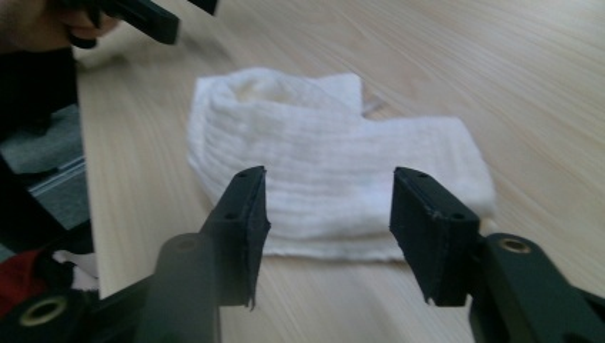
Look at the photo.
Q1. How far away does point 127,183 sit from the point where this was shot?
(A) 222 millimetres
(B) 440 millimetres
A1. A

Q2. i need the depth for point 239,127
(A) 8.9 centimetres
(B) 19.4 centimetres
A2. B

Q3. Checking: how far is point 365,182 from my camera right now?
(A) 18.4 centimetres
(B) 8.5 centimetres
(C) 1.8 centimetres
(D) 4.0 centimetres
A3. A

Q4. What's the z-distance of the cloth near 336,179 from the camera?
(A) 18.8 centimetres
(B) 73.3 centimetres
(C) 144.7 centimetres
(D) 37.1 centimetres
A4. A

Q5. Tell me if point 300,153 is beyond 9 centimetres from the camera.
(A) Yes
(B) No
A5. A

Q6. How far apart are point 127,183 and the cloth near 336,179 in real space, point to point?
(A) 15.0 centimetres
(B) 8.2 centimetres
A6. A

